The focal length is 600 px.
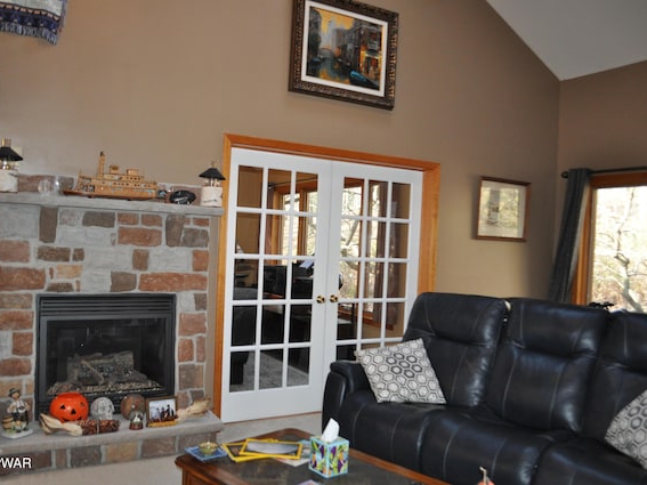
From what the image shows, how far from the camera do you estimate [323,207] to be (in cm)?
467

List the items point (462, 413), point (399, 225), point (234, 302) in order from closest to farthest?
point (462, 413) → point (234, 302) → point (399, 225)

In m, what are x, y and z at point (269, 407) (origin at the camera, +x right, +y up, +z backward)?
(-0.40, -1.23, -4.43)

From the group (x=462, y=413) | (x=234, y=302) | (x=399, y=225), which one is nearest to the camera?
(x=462, y=413)

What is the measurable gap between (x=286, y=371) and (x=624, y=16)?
394 centimetres

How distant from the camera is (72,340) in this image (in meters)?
3.62

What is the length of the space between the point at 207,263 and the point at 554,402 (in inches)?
87.3

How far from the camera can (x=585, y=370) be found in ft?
9.75

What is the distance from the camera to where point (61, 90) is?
357cm

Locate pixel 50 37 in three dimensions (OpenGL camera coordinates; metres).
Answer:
(-1.59, 1.20, -3.46)

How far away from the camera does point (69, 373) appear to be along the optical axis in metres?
3.62

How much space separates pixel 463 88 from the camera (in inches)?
209

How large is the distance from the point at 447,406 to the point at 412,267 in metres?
1.99

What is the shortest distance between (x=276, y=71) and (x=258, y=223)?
3.63 ft

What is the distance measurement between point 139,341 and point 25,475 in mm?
997

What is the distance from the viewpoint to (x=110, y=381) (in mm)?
3701

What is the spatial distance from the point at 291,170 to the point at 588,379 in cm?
250

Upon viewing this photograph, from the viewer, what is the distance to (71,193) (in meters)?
3.44

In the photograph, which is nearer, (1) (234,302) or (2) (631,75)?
(1) (234,302)

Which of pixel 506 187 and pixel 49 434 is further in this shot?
pixel 506 187

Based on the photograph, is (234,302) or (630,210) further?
(630,210)

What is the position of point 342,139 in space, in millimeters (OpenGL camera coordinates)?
(150, 798, -4652)

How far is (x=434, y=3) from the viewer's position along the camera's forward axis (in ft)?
16.7
